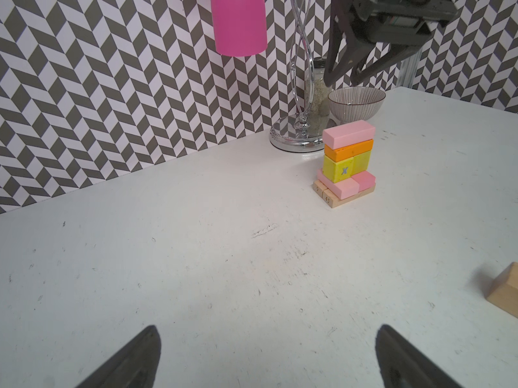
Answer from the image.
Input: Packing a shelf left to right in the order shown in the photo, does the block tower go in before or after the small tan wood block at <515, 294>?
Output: before
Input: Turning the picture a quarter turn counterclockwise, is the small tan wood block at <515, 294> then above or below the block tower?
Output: above
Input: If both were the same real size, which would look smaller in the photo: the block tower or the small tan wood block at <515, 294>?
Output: the block tower
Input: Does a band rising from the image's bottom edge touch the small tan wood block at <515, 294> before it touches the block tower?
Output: yes
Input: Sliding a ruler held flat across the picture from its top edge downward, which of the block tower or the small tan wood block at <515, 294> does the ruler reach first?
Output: the block tower
